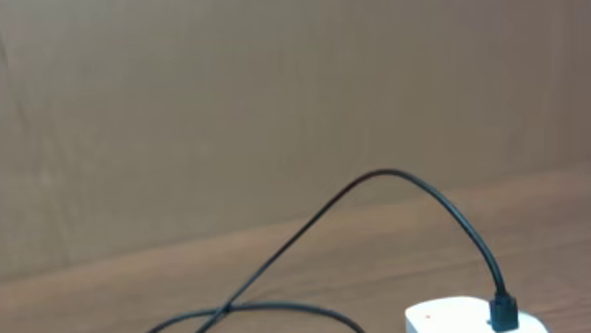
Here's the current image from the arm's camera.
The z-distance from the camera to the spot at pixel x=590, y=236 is 525 mm.
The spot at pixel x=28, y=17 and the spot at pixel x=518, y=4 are 530 mm apart.
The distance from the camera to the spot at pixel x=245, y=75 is 597 mm.
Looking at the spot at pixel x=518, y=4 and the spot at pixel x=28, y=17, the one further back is the spot at pixel x=518, y=4.
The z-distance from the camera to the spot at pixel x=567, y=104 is 677 mm.
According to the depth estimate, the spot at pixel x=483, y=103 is 657 mm from the camera.
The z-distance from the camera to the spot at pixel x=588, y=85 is 673 mm.
